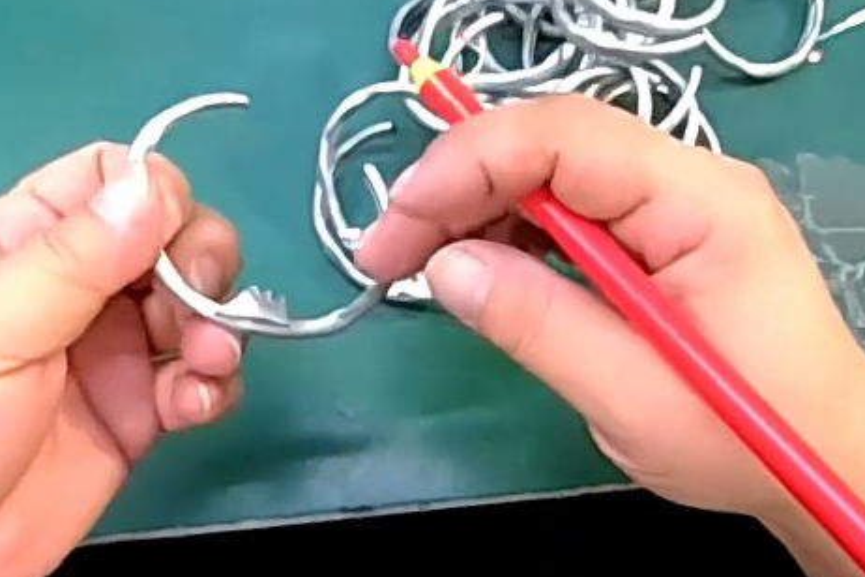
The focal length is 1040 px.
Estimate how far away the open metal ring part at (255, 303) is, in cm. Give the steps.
Endpoints: (163, 109), (322, 339)
Physical span ~ 6.6 cm
Span in pixels = sqrt((322 - 163)**2 + (339 - 109)**2) = 280 px
Depth = focal length * physical span / span in pixels = 1040 * 6.6 / 280 = 24.5 cm
